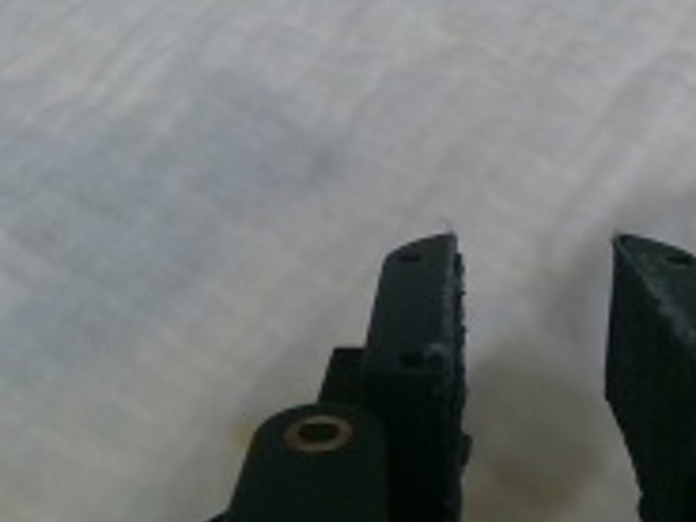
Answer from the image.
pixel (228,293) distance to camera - 15.8 centimeters
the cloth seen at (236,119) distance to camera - 17.7 centimeters
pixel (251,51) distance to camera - 18.5 centimeters
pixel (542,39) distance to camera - 17.9 centimeters
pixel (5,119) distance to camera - 18.4 centimeters
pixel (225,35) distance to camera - 18.8 centimeters
